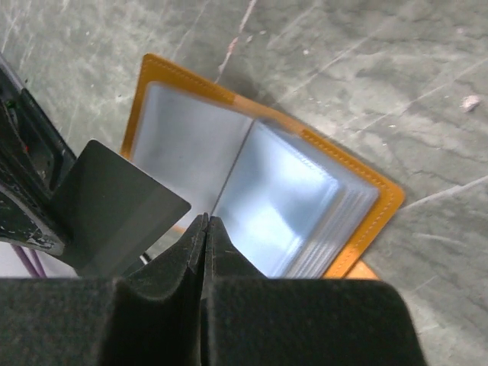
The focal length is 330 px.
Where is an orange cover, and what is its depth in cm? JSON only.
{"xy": [162, 72], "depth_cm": 18.6}
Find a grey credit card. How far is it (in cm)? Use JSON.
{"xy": [114, 206], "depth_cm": 15.7}
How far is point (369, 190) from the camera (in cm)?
15.3
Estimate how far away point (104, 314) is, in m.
0.031
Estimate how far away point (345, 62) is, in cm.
15.5
